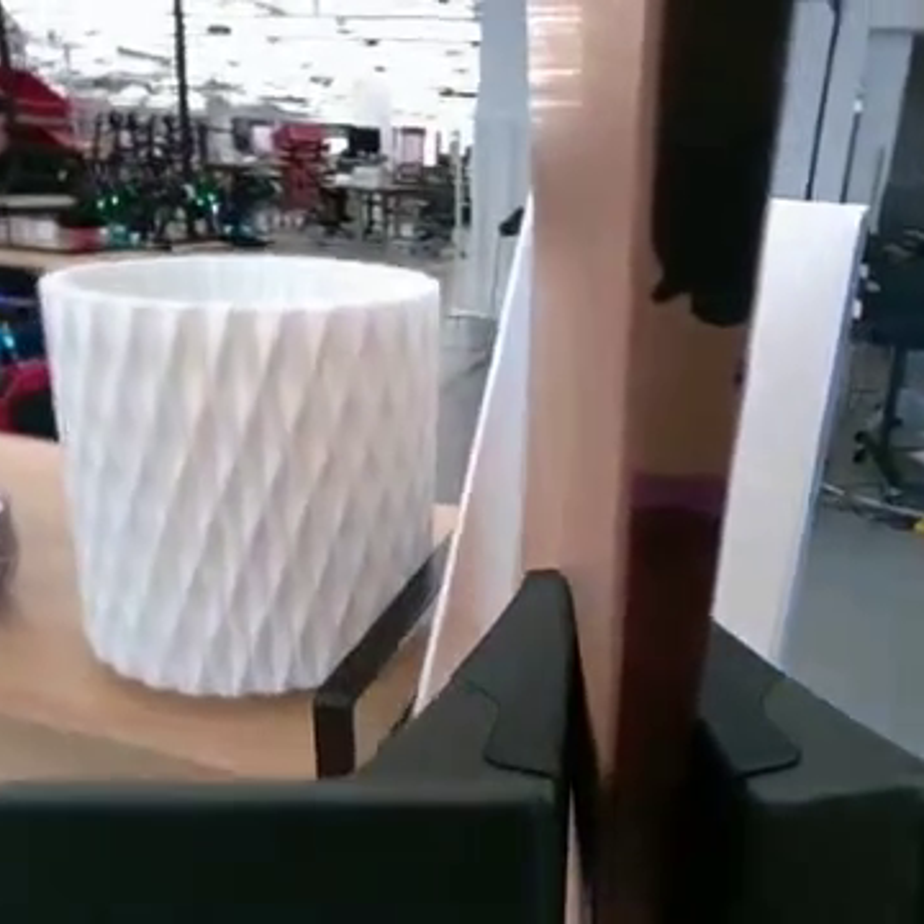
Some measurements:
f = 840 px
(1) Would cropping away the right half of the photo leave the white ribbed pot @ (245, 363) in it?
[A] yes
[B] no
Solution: A
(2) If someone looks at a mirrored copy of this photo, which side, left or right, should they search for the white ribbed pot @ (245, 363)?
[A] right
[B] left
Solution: A
